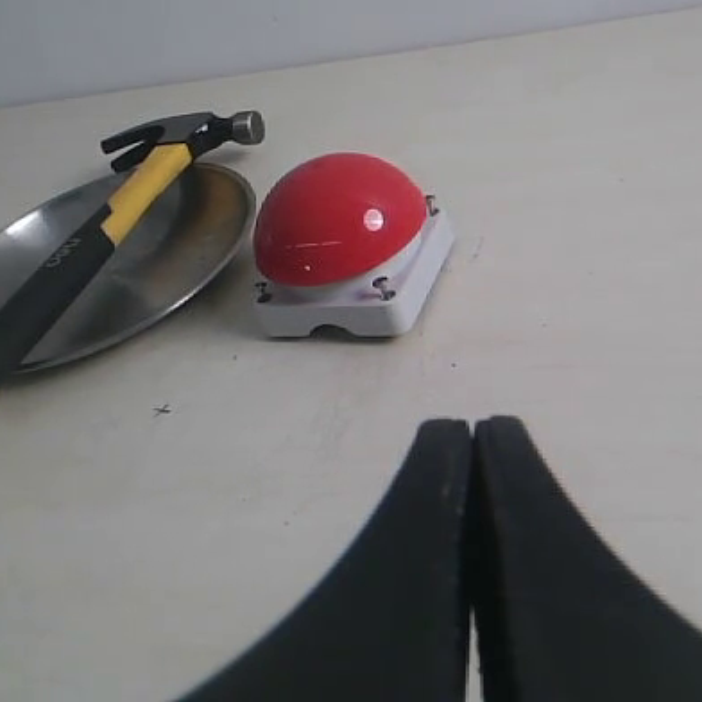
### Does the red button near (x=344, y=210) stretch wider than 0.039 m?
yes

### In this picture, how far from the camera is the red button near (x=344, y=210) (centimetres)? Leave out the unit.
43.6

